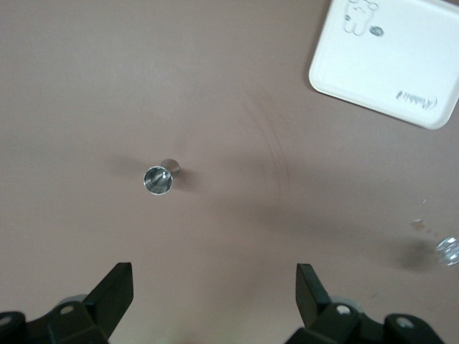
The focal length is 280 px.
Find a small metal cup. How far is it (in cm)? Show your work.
Location: (158, 178)
Edge pixels: (149, 169), (172, 181)
Apparent span = sqrt((172 - 149)^2 + (181 - 169)^2) = 26 px
Actual span: about 4.3 cm
Distance = focal length * actual span / apparent span = 280 * 4.3 / 26 = 46.3 cm
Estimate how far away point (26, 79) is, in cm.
52.0
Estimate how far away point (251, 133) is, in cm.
56.1
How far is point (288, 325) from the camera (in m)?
0.66
